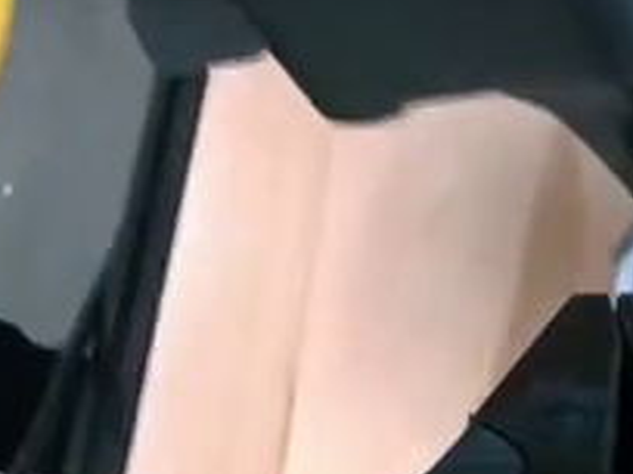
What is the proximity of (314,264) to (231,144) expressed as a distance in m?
0.054

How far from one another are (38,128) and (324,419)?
160.1cm

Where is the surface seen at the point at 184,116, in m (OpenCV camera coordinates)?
(-0.039, -0.037, 0.320)

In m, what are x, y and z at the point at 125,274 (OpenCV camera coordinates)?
(-0.053, 0.010, 0.310)

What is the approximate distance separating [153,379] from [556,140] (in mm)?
129

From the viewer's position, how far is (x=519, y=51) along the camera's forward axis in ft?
0.327

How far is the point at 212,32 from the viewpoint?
0.177 metres

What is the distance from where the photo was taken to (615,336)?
9.0cm

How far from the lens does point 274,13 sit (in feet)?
0.350

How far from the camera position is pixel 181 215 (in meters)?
0.308

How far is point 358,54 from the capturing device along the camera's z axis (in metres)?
0.108

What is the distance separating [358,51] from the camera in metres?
0.108

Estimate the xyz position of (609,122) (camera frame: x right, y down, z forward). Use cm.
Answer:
(5.0, -1.9, 16.5)

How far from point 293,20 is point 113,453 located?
20.6 cm

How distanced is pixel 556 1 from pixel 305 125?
20.1 cm

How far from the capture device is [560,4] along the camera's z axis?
0.305 ft

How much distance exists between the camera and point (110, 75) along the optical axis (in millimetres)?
1714
